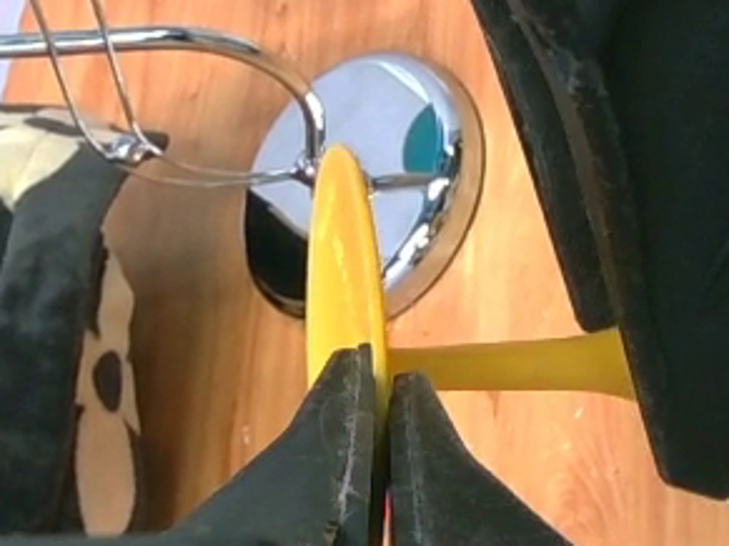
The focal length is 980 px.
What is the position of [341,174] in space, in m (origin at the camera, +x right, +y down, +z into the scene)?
(-0.004, -0.017, 0.168)

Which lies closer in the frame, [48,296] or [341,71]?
[48,296]

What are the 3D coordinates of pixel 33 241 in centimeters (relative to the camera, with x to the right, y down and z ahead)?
(-14.0, -1.3, 41.8)

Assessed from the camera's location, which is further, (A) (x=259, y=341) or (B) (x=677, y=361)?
(A) (x=259, y=341)

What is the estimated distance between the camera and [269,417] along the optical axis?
19.72 inches

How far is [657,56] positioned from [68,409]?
35.6 cm

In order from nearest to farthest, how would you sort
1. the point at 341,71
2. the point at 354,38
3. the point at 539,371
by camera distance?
the point at 539,371
the point at 341,71
the point at 354,38

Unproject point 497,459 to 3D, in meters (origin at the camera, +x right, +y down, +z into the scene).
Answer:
(0.055, 0.077, 0.406)

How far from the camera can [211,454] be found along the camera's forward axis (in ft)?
1.705

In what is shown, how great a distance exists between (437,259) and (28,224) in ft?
0.592

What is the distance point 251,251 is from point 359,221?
14.34 inches

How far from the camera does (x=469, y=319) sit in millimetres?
436

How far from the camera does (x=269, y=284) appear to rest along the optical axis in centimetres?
50.2

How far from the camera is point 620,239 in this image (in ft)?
0.383

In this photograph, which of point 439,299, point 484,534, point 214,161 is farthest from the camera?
point 214,161

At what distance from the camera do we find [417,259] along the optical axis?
45.0 cm

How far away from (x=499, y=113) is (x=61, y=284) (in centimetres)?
21.2

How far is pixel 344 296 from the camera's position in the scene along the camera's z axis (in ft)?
0.548

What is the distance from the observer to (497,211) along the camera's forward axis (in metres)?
0.444

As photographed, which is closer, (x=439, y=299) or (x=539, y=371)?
(x=539, y=371)

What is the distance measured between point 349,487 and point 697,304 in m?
0.057

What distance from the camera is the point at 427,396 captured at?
12.4 cm

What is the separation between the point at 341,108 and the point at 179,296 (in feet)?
0.523
